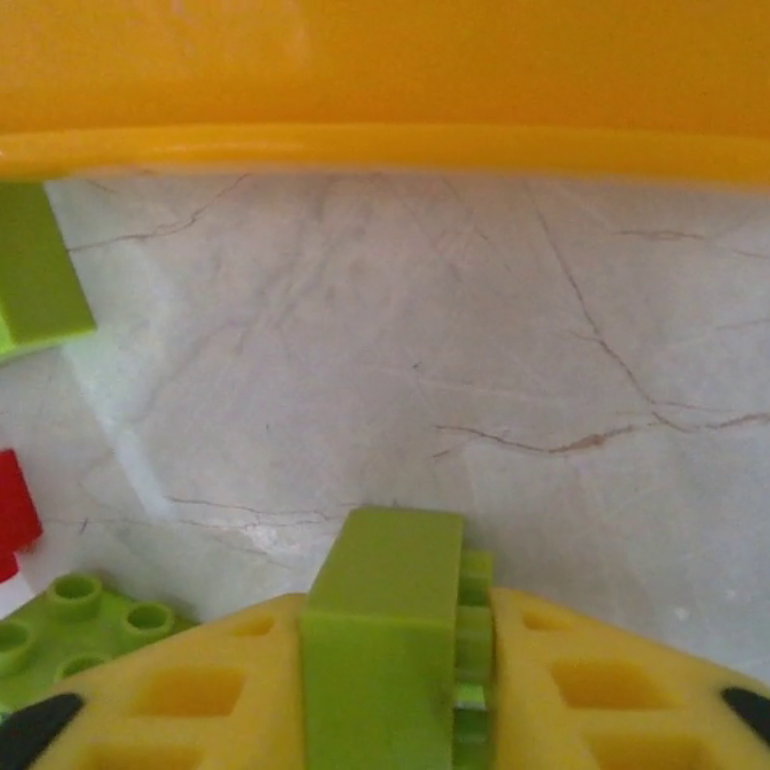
Please report the up or down distance, in the wrist camera image, between the gripper's pointing line and the orange container near (732, 92). [millimeters] A rough figure will do. 72 up
Forward gap along the tool axis between gripper tips and the small green brick near (79, 626)? [millimeters] A rough figure will do. Digits only. 14
What is the two-direction offset between the gripper axis and the small green brick near (79, 626)? [millimeters] A rough figure will do. 57 left, 16 down
